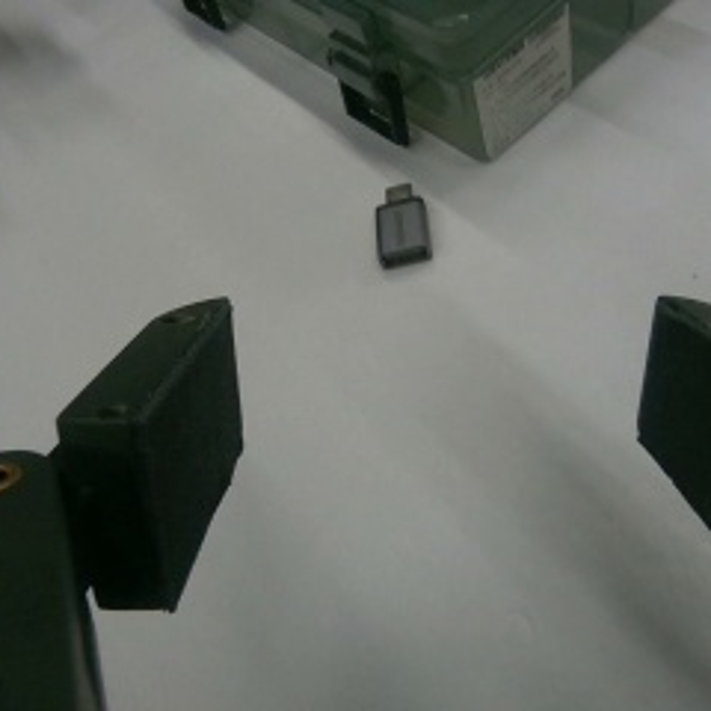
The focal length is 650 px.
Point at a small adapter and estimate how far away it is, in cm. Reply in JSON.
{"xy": [401, 232], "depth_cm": 17.8}
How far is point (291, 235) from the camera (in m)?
0.199
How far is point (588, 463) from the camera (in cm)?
14.0
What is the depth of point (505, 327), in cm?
16.3
